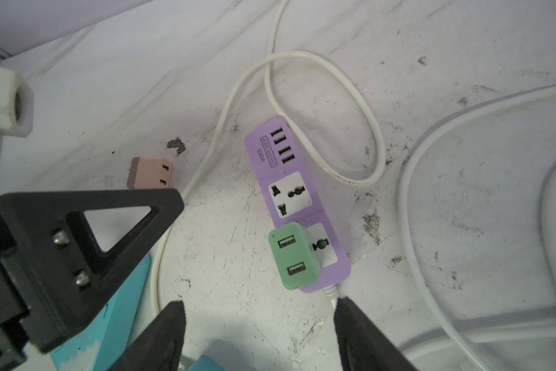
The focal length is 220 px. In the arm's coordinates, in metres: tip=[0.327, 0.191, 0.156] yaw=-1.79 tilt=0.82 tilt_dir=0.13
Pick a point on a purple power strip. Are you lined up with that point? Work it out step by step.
Purple power strip: pixel (279, 165)
Spot straight below the gripper: (286, 289)
Error right in the image ≈ -0.012 m
Error up in the image ≈ 0.102 m
Image right, in the arm's axes = (cos(yaw), sin(yaw)) = (cos(-1.79), sin(-1.79)) = (-0.217, -0.976)
Image up, in the arm's axes = (-sin(yaw), cos(yaw)) = (0.976, -0.217)
Move = error right * image right + error up * image up = -0.012 * (-0.217, -0.976) + 0.102 * (0.976, -0.217) = (0.102, -0.010) m
Target = tip + move = (0.327, 0.191) + (0.102, -0.010) = (0.429, 0.181) m
Distance to move = sqrt(0.102^2 + (-0.010)^2) = 0.102 m
Lined up (within 0.02 m)? 0.102 >= 0.02, so no
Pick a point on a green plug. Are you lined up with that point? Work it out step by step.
Green plug: pixel (290, 244)
Spot straight below the gripper: (286, 289)
Error right in the image ≈ 0.004 m
Error up in the image ≈ 0.028 m
Image right, in the arm's axes = (cos(yaw), sin(yaw)) = (cos(-1.79), sin(-1.79)) = (-0.217, -0.976)
Image up, in the arm's axes = (-sin(yaw), cos(yaw)) = (0.976, -0.217)
Move = error right * image right + error up * image up = 0.004 * (-0.217, -0.976) + 0.028 * (0.976, -0.217) = (0.026, -0.010) m
Target = tip + move = (0.327, 0.191) + (0.026, -0.010) = (0.353, 0.181) m
Distance to move = sqrt(0.026^2 + (-0.010)^2) = 0.028 m
Lined up (within 0.02 m)? 0.028 >= 0.02, so no
